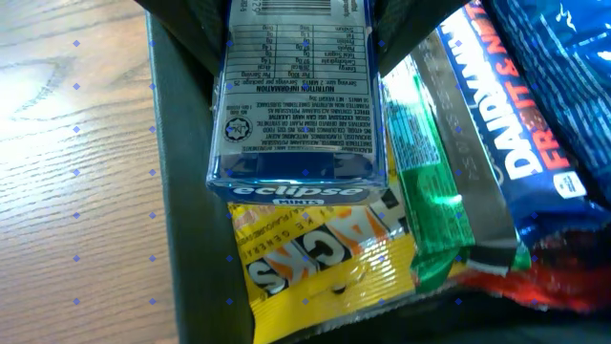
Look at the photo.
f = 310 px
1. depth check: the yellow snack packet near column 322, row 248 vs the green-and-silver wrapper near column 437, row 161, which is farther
yellow snack packet
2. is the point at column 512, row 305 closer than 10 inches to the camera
yes
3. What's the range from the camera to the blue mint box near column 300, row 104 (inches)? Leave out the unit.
3
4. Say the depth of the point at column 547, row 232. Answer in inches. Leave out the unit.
4
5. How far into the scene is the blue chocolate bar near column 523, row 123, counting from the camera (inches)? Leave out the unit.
4
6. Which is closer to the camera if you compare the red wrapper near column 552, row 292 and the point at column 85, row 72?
red wrapper near column 552, row 292
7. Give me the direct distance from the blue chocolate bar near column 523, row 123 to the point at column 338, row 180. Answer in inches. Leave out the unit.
3
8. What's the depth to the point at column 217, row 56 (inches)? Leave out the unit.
3
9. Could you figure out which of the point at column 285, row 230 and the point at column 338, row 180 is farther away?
point at column 285, row 230
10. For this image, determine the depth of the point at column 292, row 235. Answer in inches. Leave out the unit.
5
